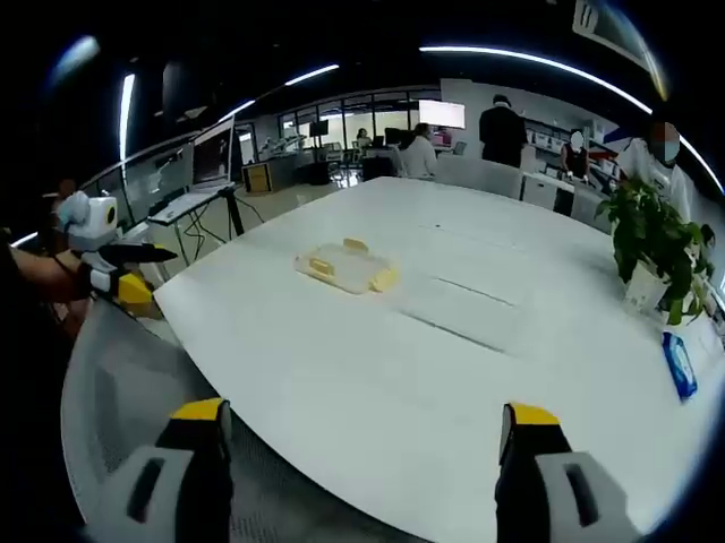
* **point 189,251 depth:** 2.26m
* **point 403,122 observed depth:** 4.12m
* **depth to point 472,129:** 3.33m
